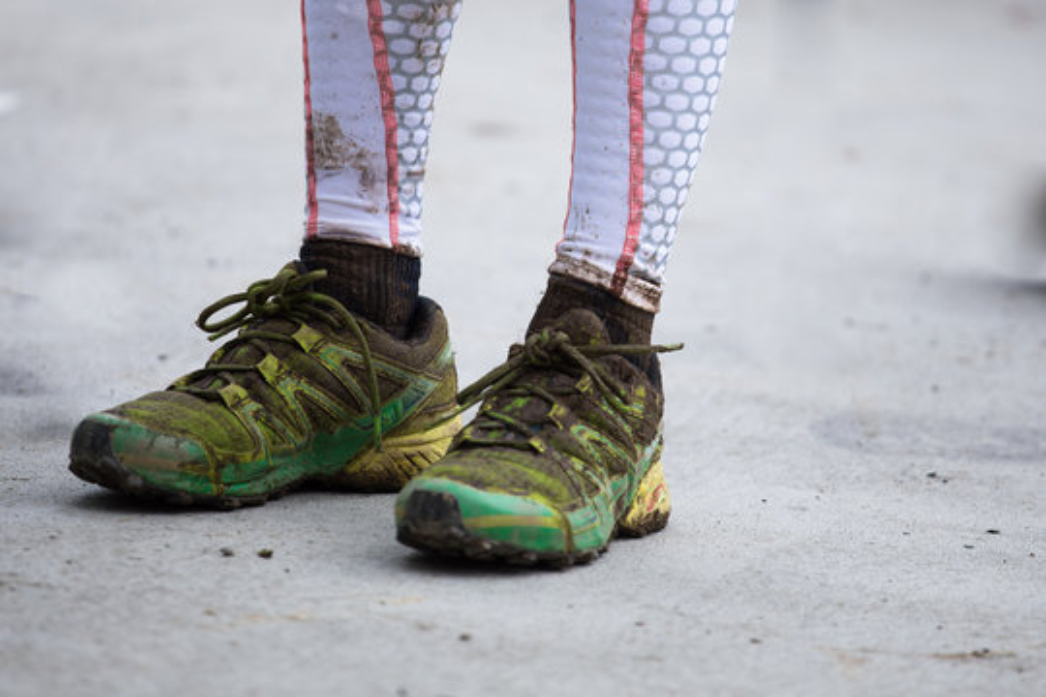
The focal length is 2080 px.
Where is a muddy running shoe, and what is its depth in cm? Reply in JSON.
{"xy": [283, 403], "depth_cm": 137.9}
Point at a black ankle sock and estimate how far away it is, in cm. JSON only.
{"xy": [607, 310], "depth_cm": 135.9}
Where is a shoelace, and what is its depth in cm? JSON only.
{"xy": [549, 359], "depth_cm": 133.8}
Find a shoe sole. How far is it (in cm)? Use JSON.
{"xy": [349, 477], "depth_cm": 142.8}
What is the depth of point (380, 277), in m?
1.43
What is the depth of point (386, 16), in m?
1.41
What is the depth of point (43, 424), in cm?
158.6
